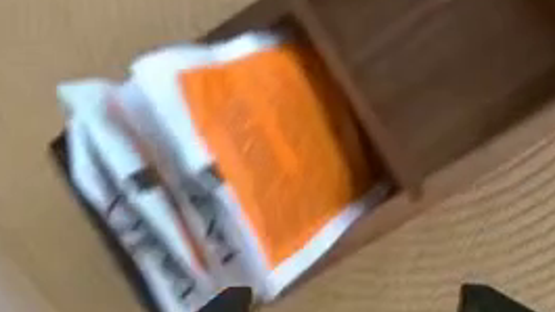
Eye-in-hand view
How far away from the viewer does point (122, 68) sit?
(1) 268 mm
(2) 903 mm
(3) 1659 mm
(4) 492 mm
1
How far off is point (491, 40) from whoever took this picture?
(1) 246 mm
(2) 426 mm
1
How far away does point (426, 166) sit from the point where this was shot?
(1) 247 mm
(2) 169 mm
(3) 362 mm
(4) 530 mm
1
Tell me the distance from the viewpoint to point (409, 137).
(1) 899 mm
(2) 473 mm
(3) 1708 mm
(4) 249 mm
4
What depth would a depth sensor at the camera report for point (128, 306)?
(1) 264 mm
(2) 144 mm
1
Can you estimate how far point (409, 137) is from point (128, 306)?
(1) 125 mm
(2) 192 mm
1
